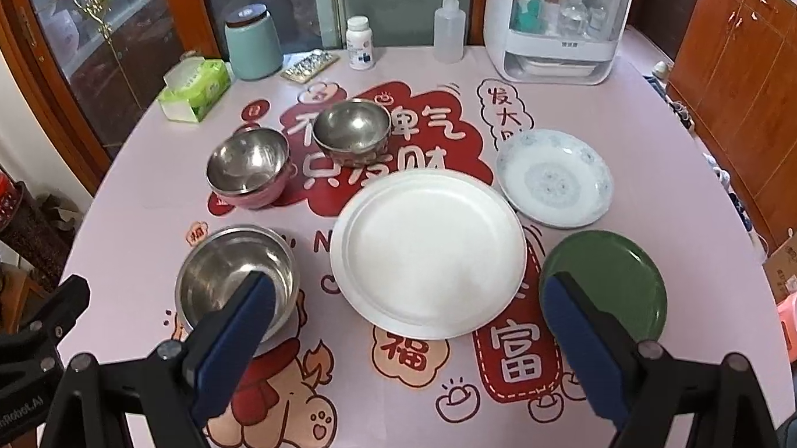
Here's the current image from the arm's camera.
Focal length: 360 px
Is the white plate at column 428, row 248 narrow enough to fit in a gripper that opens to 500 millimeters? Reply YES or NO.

YES

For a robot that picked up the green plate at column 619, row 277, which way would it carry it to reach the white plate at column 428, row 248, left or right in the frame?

left

